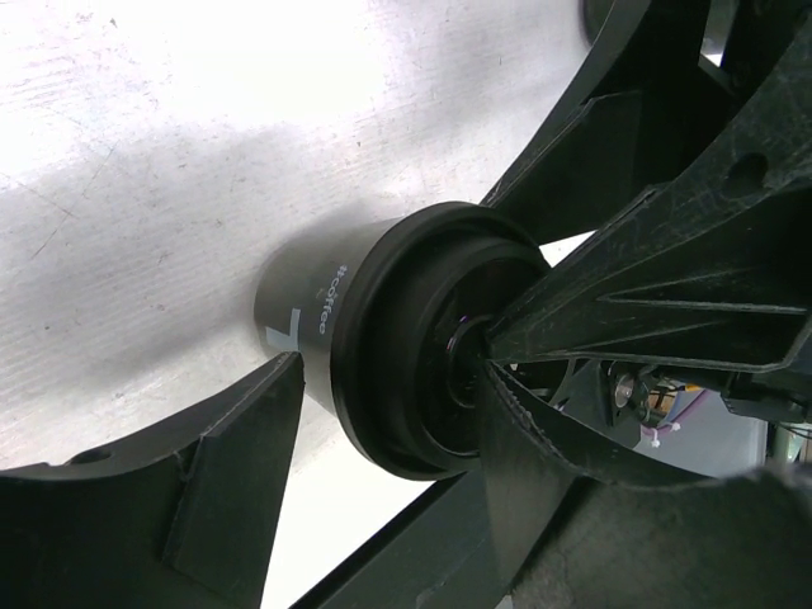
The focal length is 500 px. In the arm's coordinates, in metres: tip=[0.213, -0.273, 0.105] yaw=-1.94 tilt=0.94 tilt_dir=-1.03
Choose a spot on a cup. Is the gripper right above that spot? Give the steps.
Cup: at (305, 300)
Going straight down, the gripper lands at: (386, 367)
Error right in the image ≈ -0.009 m
Error up in the image ≈ 0.017 m
Image right, in the arm's axes = (cos(yaw), sin(yaw)) = (cos(-1.94), sin(-1.94)) = (-0.361, -0.933)
Image up, in the arm's axes = (-sin(yaw), cos(yaw)) = (0.933, -0.361)
Move = error right × image right + error up × image up = -0.009 × (-0.361, -0.933) + 0.017 × (0.933, -0.361) = (0.019, 0.002) m
Goal = tip + move = (0.213, -0.273) + (0.019, 0.002) = (0.232, -0.271) m
Length of the move = √(0.019² + 0.002²) = 0.019 m
Lined up (within 0.02 m)? 0.019 < 0.02, so yes
